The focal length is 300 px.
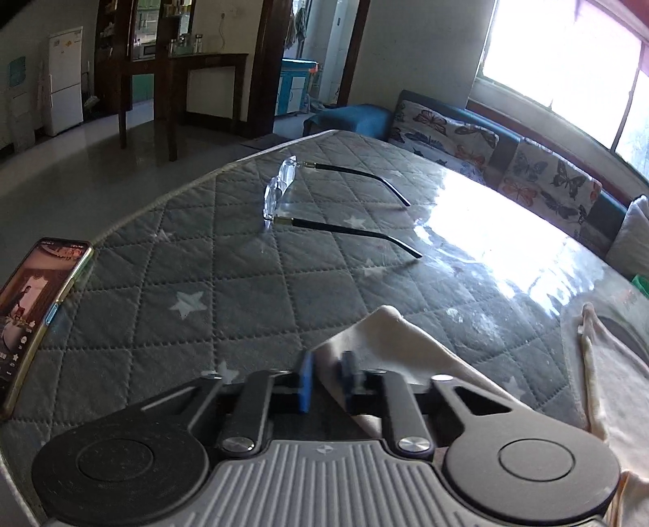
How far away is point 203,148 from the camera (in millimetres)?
2069

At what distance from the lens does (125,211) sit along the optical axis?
1364 mm

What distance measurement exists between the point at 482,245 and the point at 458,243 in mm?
42

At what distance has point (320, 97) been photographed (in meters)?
3.308

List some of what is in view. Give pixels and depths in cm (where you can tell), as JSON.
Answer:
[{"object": "cream cloth", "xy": [390, 337], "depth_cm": 17.9}, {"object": "phone", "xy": [37, 316]}]

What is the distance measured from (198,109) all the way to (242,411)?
2.995 m

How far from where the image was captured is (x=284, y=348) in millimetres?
183

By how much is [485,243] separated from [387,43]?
1893 millimetres

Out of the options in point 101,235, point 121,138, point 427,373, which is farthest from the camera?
point 121,138

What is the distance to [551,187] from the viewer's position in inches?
51.81

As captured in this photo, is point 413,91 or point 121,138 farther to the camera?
point 121,138

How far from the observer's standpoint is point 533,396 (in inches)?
7.17

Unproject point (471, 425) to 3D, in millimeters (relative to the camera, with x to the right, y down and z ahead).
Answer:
(36, 35, 64)

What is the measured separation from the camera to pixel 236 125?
7.484 ft

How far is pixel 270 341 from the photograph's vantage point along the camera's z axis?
18.5 cm

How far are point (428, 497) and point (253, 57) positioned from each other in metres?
2.660

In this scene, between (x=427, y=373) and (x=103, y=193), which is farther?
(x=103, y=193)

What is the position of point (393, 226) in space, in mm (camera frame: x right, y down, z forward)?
(71, -63, 312)
